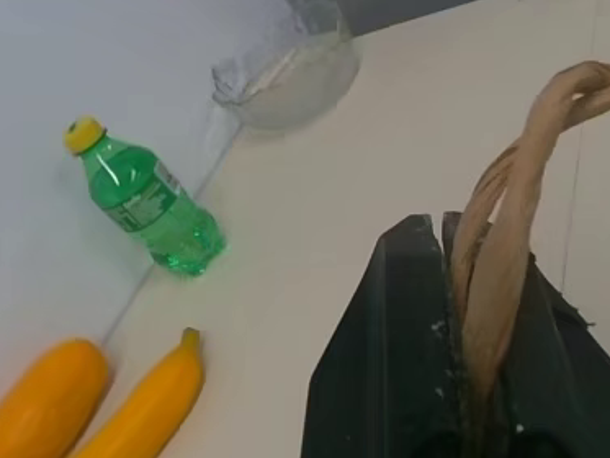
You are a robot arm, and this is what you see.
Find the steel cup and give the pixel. I don't see any steel cup in this image.
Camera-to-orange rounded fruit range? 48.8 centimeters
